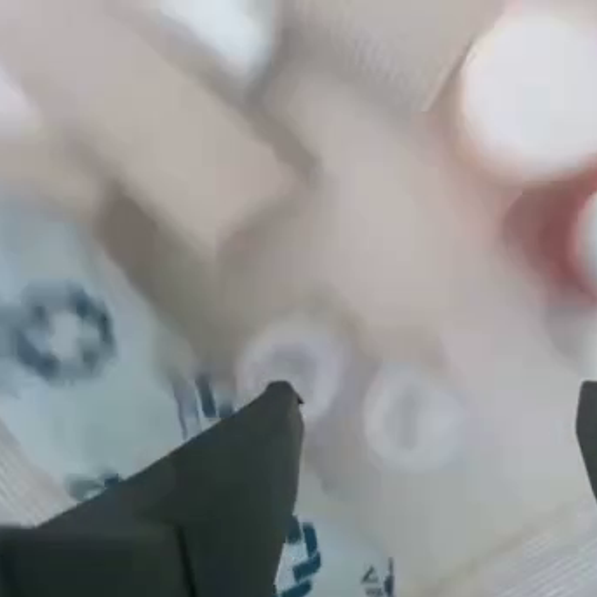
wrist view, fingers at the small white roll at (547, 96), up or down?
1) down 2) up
2
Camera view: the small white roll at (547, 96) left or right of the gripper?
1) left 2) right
2
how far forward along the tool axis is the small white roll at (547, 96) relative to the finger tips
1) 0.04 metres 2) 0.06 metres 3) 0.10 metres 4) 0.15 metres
2
